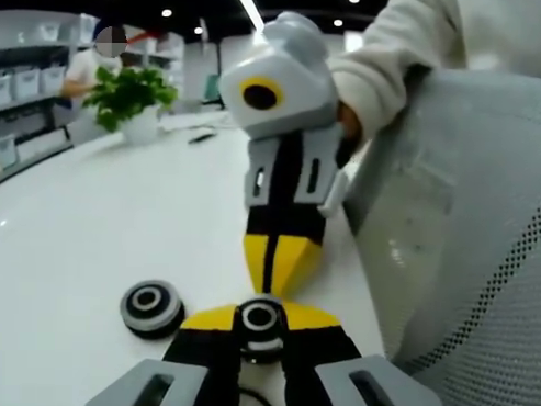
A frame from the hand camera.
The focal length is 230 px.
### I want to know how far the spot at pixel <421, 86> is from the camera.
Maybe 7.9 in.

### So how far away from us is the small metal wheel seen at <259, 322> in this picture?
Its depth is about 4.6 in.

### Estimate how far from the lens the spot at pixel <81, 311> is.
Depth: 4.8 in.

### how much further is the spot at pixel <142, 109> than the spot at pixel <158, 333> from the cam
I'd say 21.4 in.

